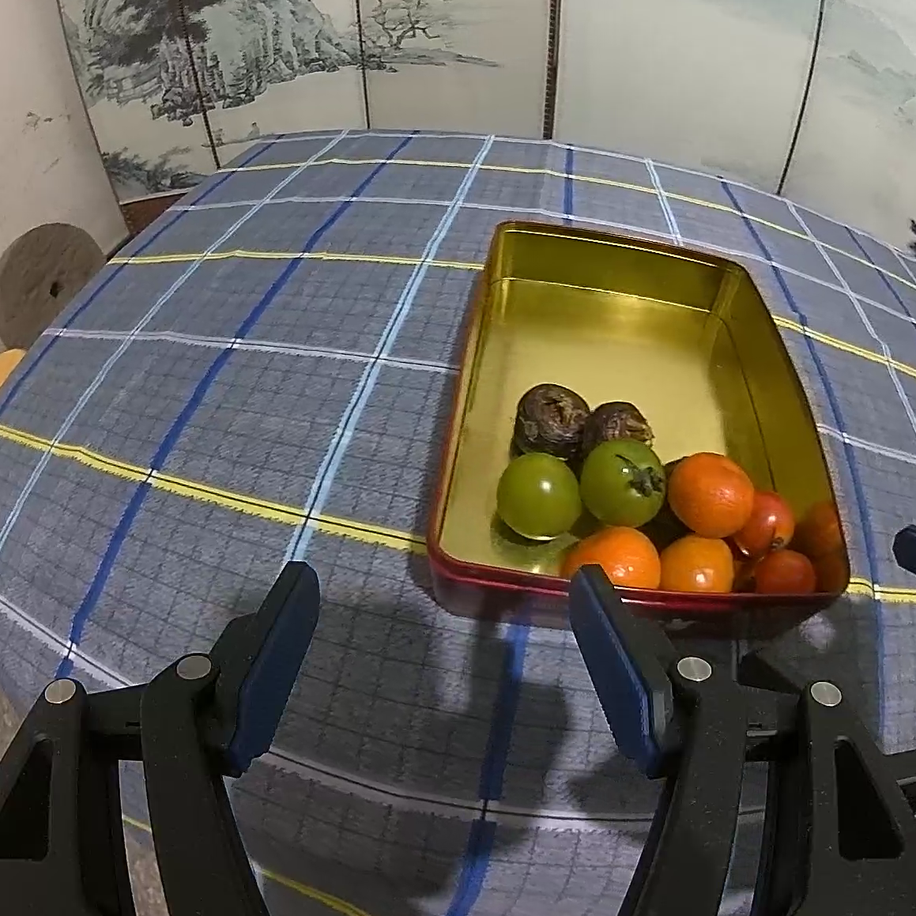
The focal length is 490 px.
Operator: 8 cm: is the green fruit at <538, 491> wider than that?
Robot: no
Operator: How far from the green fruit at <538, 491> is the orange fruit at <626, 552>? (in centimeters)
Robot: 4.3 cm
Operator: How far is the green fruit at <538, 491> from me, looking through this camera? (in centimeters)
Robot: 19.0 cm
